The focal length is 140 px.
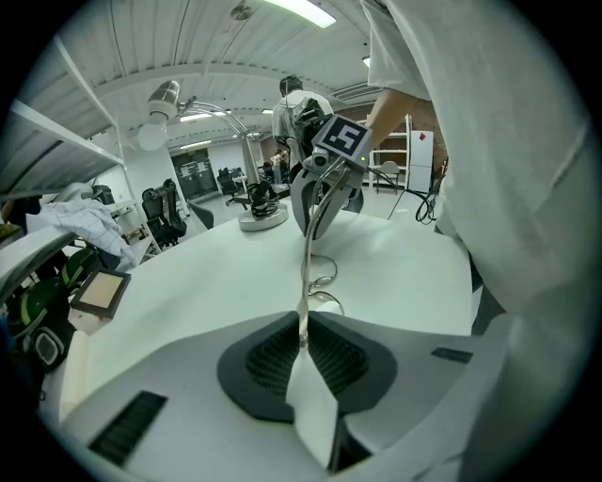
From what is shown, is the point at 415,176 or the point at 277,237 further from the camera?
the point at 415,176

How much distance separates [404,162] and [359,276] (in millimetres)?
4545

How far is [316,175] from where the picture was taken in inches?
8.74

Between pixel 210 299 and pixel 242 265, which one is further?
pixel 242 265

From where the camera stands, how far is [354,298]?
0.155m

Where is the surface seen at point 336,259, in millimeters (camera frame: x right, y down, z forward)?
(58, 34, 223)

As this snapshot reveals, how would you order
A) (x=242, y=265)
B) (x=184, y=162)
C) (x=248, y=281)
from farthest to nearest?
1. (x=184, y=162)
2. (x=242, y=265)
3. (x=248, y=281)

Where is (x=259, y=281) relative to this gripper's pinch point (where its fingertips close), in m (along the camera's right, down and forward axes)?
(-0.070, 0.011, 0.095)

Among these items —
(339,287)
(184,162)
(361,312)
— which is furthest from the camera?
(184,162)

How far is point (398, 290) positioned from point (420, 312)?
0.038 meters

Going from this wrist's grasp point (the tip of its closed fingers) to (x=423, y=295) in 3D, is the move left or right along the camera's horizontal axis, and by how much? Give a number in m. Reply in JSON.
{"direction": "right", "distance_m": 0.143}

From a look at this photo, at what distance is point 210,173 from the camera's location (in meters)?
4.433

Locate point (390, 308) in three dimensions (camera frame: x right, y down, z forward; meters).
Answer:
(0.101, 0.078, 0.133)

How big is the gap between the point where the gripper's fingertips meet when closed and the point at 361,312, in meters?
0.072

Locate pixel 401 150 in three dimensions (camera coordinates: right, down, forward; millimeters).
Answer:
(2727, -2384, 2989)

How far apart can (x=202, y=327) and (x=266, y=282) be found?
10.5cm

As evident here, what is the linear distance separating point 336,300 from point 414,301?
0.094 metres

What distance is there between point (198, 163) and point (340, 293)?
20.014ft

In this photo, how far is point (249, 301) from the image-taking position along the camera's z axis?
17.3cm

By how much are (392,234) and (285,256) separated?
217mm

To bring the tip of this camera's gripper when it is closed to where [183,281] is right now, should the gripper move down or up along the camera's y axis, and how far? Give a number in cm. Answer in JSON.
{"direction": "down", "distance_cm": 2.9}

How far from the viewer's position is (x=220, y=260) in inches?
10.57

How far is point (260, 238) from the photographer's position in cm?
32.5

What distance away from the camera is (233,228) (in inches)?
15.97

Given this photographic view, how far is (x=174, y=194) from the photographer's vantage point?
63.76 inches

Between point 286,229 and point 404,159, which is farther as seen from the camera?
point 404,159

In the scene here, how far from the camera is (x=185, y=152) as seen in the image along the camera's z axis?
3800 mm
